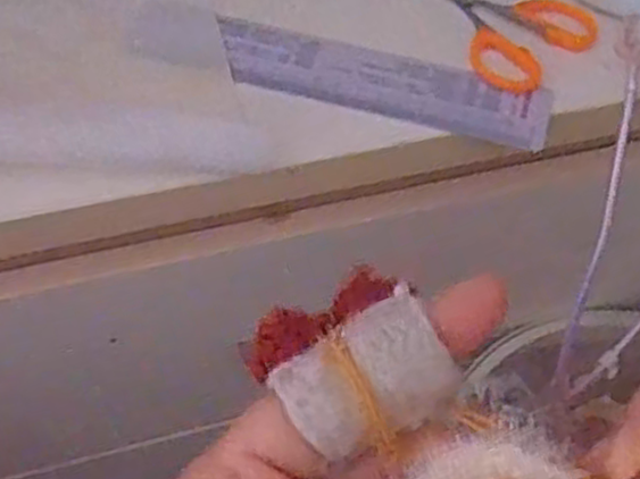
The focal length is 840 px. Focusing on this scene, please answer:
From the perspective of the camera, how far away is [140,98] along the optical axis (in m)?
0.372

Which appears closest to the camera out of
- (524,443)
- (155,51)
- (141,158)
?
(524,443)

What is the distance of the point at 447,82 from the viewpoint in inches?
15.05

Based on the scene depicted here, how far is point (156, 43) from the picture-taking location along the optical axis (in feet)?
1.297

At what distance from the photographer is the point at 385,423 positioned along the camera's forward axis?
192 millimetres

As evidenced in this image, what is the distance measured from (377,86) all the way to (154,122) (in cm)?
10.0

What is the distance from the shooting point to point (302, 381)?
0.630 feet

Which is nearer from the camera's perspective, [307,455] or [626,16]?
[307,455]

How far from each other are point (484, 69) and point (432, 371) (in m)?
0.227

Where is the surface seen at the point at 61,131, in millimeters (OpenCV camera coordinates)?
(-106, -44, 355)

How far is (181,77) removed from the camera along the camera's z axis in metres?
0.381

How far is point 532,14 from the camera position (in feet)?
1.335

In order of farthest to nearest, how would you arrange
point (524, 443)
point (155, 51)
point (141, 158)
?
point (155, 51)
point (141, 158)
point (524, 443)

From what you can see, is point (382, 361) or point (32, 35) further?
point (32, 35)

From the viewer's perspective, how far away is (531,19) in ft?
1.333

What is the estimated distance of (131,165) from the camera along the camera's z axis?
0.353 meters

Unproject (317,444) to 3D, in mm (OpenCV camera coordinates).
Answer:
(0, 46, 189)

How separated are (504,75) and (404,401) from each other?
230mm

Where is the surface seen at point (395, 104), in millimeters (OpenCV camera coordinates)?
(33, -60, 374)

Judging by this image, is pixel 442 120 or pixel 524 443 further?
pixel 442 120

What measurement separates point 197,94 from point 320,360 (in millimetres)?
210

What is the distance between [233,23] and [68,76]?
8.0cm

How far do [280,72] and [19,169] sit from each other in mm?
120
